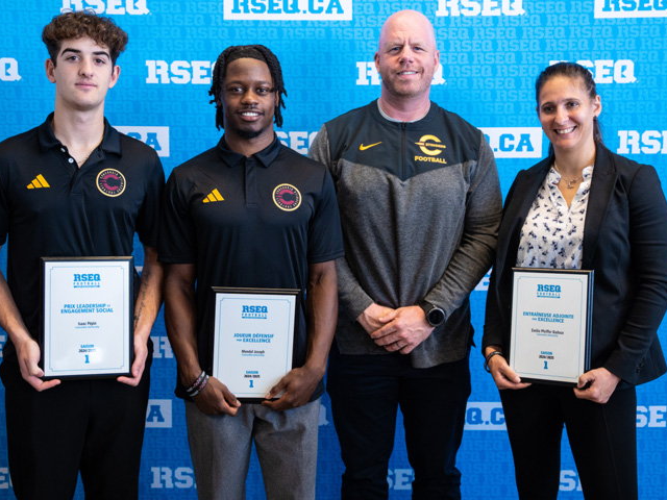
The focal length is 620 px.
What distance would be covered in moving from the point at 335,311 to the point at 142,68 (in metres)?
1.37

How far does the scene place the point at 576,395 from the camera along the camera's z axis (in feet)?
5.63

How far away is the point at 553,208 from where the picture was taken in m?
1.81

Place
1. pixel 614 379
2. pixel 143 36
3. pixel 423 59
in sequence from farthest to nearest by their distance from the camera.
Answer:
pixel 143 36
pixel 423 59
pixel 614 379

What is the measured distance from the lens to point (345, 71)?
2.54m

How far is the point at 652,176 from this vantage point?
172 cm

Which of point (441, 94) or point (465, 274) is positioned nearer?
point (465, 274)

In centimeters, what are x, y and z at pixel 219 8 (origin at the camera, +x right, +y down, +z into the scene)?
(-46, -97, 249)

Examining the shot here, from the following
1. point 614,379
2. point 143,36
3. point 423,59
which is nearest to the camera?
point 614,379

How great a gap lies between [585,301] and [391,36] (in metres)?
1.03

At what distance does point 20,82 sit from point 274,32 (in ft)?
3.43

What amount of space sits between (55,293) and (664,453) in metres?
2.55

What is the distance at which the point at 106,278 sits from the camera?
5.43 ft

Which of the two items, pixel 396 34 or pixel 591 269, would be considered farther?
pixel 396 34

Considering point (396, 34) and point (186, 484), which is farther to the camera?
point (186, 484)

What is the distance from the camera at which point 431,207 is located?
6.47 feet

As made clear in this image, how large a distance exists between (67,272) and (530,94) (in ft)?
6.29

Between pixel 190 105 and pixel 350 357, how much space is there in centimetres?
124

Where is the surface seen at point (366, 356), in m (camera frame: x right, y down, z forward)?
(0.11, 0.35, 2.05)

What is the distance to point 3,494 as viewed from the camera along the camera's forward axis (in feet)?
8.86

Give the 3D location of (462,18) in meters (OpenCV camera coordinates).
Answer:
(0.52, -0.94, 2.53)

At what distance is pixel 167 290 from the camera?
1810mm

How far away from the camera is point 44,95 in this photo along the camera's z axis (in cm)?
251
